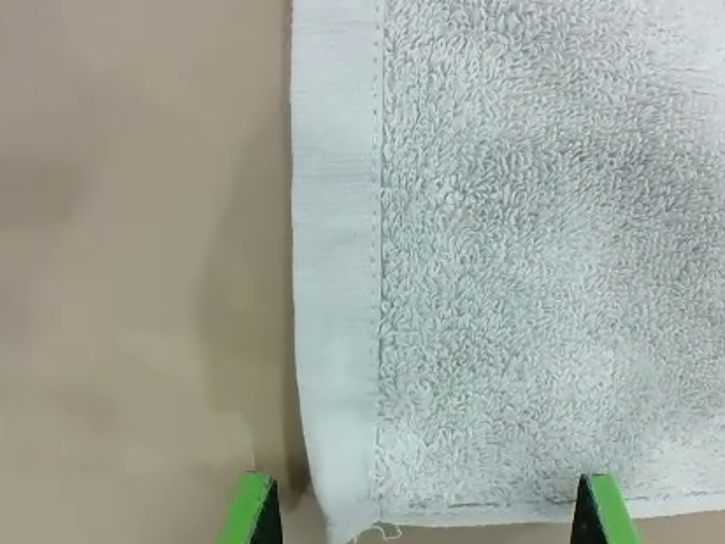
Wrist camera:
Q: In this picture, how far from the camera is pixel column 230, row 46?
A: 12.1 cm
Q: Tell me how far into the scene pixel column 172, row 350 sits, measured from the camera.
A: 14.0 cm
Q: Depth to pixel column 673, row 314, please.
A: 13.3 cm
